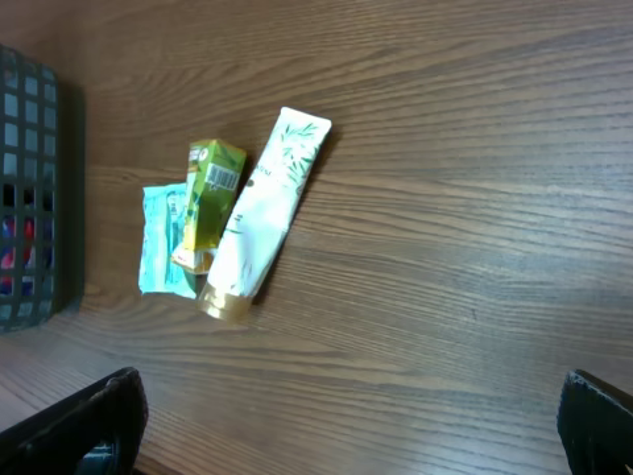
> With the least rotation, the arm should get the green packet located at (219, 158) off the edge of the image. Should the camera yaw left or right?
right
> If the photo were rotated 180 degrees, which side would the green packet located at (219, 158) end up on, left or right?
right
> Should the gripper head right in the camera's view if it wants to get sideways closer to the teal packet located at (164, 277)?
no
